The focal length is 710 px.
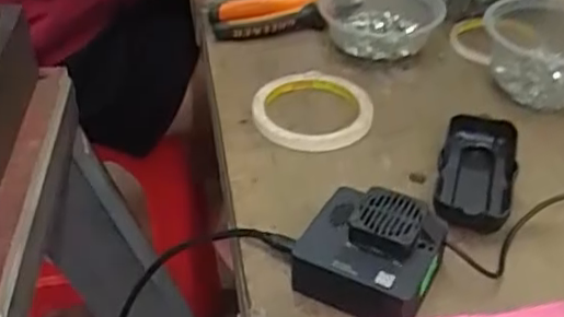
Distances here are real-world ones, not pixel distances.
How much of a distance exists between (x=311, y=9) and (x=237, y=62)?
0.10 metres

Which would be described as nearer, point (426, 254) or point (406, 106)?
point (426, 254)

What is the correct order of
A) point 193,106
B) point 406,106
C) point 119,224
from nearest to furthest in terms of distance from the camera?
1. point 406,106
2. point 119,224
3. point 193,106

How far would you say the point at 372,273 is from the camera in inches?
16.35

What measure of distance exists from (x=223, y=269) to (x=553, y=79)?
75.2cm

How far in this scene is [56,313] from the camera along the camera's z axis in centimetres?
119.8

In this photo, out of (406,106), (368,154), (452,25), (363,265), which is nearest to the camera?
(363,265)

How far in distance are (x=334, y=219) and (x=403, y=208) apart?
4.4cm

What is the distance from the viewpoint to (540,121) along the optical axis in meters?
0.56

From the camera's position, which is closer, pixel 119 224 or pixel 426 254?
pixel 426 254

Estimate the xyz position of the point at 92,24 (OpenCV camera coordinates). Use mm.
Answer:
(-220, -156, 826)

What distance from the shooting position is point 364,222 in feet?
1.40

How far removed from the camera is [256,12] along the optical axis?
0.67 metres

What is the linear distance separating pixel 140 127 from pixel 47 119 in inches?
13.31

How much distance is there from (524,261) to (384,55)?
245 millimetres

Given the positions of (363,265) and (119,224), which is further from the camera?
(119,224)

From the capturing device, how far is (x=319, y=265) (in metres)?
0.42

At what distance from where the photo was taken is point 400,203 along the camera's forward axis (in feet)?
1.44

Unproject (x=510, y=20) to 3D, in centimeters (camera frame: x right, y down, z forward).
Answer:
(19.8, -12.0, 60.5)

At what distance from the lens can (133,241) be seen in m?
0.85

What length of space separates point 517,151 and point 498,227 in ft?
0.22

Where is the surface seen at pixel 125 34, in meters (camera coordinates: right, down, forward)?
(-0.185, -0.147, 0.840)

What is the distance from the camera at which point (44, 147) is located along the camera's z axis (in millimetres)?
600
